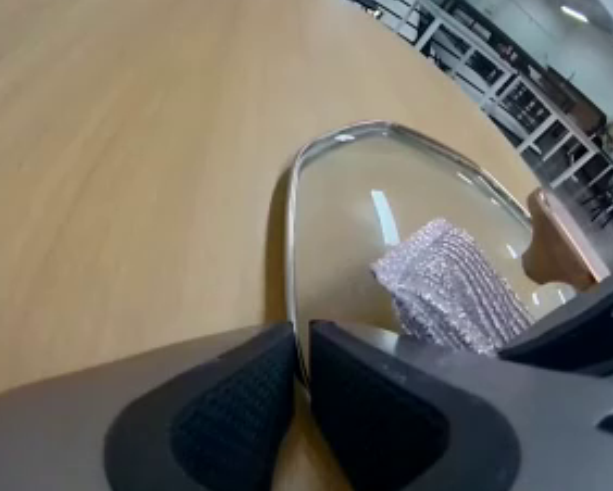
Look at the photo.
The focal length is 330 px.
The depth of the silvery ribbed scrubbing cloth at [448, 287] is 12.3 cm.
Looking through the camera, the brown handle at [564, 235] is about 15.5 cm away.
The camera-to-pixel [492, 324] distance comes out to 11.9 cm.
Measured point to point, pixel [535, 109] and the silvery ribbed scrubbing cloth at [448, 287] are 469.3 cm apart.
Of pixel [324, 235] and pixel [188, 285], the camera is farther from pixel [324, 235].
